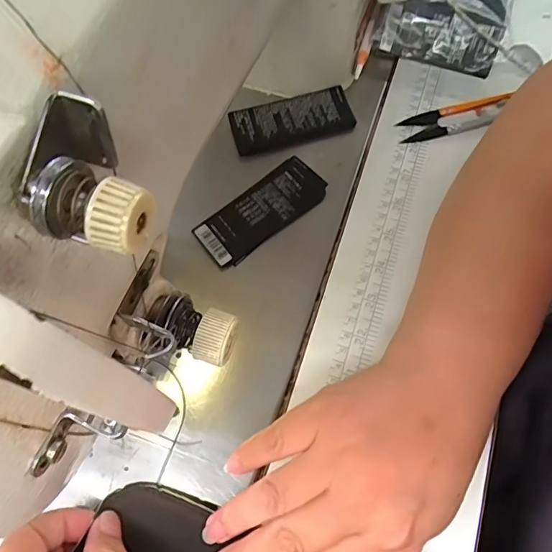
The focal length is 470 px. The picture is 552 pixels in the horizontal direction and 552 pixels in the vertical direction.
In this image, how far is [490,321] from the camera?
24.9 centimetres

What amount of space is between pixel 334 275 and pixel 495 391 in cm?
12.1

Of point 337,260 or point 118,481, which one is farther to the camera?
point 337,260

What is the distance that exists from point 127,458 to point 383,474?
14.9 centimetres

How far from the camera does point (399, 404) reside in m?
0.228

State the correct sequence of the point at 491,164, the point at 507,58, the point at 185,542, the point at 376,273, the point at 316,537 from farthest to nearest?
the point at 507,58 → the point at 376,273 → the point at 491,164 → the point at 185,542 → the point at 316,537

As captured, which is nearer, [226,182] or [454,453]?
[454,453]

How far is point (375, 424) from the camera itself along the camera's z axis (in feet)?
0.730

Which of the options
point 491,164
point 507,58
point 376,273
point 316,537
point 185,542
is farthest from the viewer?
point 507,58

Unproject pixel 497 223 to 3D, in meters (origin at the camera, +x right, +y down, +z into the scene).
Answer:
(0.124, -0.029, 0.264)

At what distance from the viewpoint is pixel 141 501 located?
26.2cm

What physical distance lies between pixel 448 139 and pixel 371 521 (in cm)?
26.4

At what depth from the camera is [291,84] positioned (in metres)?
0.360

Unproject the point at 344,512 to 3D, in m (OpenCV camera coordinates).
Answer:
(0.031, 0.106, 0.211)

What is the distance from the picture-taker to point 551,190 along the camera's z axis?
25.4 centimetres

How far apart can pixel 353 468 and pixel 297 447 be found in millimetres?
28

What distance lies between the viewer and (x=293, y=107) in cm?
35.9

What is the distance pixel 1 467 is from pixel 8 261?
0.176 feet

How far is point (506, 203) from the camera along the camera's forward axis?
26.5 cm

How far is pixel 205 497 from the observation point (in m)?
0.262

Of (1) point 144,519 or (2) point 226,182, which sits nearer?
(1) point 144,519

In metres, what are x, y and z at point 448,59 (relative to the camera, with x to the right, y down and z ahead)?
(0.133, -0.166, 0.362)

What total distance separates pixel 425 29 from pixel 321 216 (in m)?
0.172
